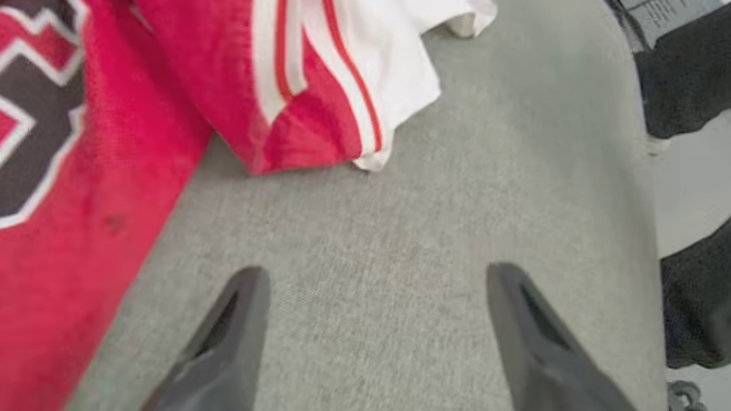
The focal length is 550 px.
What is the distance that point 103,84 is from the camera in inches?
6.63

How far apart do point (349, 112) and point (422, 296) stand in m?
0.074

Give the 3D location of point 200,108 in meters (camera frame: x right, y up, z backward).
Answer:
(-0.053, 0.031, -0.177)

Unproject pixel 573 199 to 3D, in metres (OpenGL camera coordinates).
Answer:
(0.109, 0.003, -0.285)

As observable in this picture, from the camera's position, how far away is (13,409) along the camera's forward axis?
0.439 ft

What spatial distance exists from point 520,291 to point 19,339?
125mm

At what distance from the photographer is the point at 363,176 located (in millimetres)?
214

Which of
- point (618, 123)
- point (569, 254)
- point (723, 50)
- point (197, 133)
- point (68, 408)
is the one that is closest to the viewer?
point (68, 408)

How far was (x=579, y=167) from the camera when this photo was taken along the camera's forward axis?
0.299 meters

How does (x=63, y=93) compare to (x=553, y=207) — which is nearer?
(x=63, y=93)

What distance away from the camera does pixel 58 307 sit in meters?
0.147

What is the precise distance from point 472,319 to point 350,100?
9.8 centimetres

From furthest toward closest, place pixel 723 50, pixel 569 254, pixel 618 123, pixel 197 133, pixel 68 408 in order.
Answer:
1. pixel 723 50
2. pixel 618 123
3. pixel 569 254
4. pixel 197 133
5. pixel 68 408

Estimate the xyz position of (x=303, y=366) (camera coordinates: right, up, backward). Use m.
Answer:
(-0.019, -0.050, -0.174)

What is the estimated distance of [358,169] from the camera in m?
0.213

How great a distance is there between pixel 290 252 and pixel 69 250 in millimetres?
66

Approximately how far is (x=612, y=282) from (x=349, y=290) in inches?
6.32

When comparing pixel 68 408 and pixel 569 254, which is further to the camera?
pixel 569 254

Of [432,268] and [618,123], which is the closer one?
[432,268]

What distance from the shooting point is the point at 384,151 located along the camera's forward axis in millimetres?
216

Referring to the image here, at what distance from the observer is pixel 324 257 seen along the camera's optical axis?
0.192 meters

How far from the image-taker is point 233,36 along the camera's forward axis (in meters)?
0.162

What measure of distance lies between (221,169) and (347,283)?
0.190 feet
